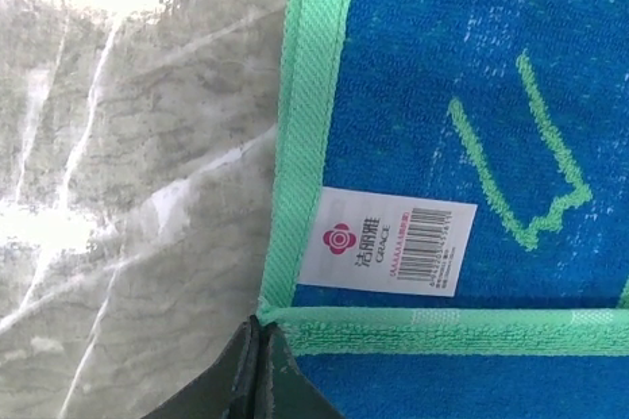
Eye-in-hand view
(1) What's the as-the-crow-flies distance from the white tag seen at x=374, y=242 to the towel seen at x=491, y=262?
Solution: 40 mm
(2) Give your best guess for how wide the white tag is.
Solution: 31 mm
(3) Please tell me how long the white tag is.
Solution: 50 mm
